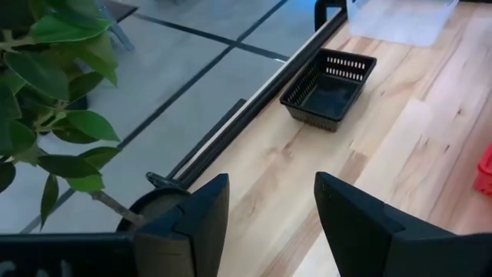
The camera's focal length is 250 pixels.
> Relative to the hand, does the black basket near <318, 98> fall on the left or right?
Looks like right.
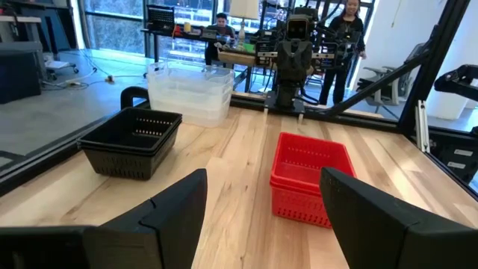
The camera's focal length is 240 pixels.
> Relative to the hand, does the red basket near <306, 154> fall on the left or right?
Looks like right.
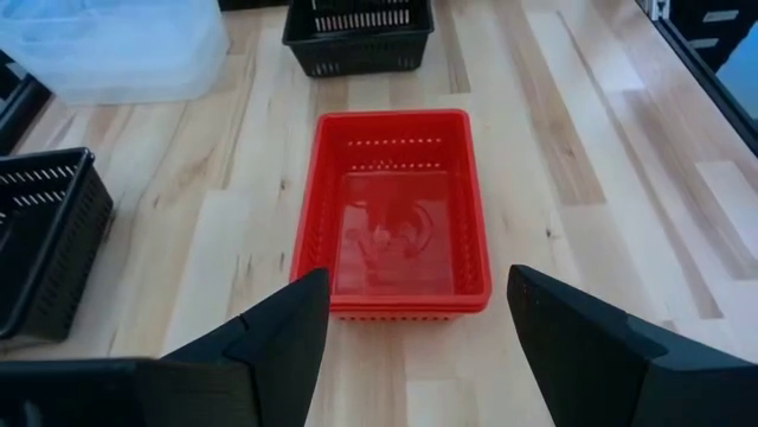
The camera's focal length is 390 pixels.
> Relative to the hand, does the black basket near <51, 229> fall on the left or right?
Looks like left.
